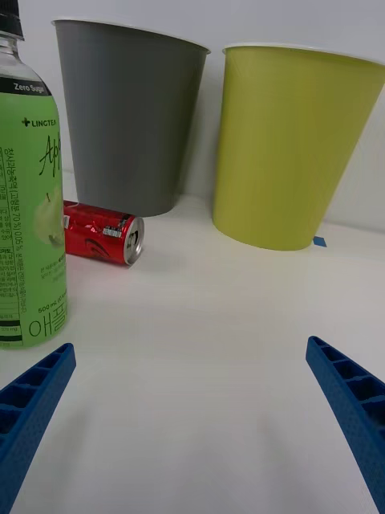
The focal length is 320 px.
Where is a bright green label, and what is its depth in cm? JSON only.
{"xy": [32, 250], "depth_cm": 18.7}
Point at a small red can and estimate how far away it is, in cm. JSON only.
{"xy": [84, 230], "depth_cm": 31.3}
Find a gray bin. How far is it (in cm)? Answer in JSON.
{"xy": [130, 111], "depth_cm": 38.0}
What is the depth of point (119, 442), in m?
0.171
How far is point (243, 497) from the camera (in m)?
0.156
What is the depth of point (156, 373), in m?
0.217
